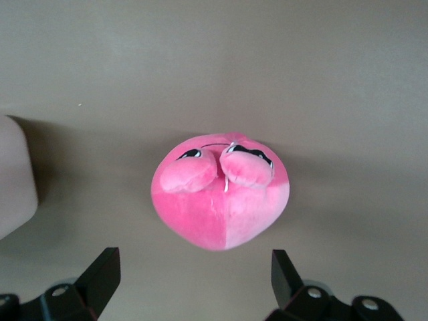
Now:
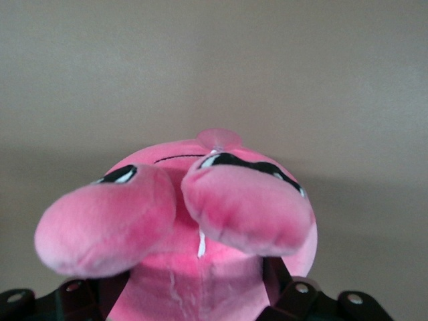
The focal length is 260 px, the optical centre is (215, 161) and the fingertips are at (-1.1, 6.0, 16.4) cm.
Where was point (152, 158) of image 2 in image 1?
[200, 145]
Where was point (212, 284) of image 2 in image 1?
[230, 205]
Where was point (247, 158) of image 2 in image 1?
[249, 147]
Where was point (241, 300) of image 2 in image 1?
[243, 215]
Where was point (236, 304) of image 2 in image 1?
[241, 217]
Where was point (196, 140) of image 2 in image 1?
[222, 135]
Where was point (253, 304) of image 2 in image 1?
[249, 218]
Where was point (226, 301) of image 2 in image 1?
[236, 214]
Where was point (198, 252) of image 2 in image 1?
[224, 190]
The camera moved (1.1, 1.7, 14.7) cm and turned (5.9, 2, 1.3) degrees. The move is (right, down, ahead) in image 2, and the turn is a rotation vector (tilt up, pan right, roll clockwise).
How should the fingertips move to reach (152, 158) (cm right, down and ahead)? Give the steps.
In image 1: (200, 145)
Lens distortion: small
Corrected for the turn = (200, 145) rotated by (-5.9, -2, -1.3) degrees = (191, 172)
Shift in x = 191 - 152 = 39 px
Pixels from centre = 191 - 215 = -24 px
Depth = (focal length · move right - pixels from centre · move ahead) / shift = (260 · 1.1 - (-24) · 14.7) / 39 = (286 - (-352.8)) / 39 = 638.8 / 39 = 16.4 cm
Right of the camera = (x - centre x) · depth / focal length = (152 - 215) · 16.4 / 260 = -4.0 cm
Down from the camera = (y - centre y) · depth / focal length = (158 - 161) · 16.4 / 260 = -0.2 cm
From the fingertips = (right, down, depth) - fingertips = (-4.0, -0.2, 16.4) - (-1.1, 6.0, 16.4) = (-2.9, -6.2, 0.0) cm
If I closed now, would that point be between the fingertips? no
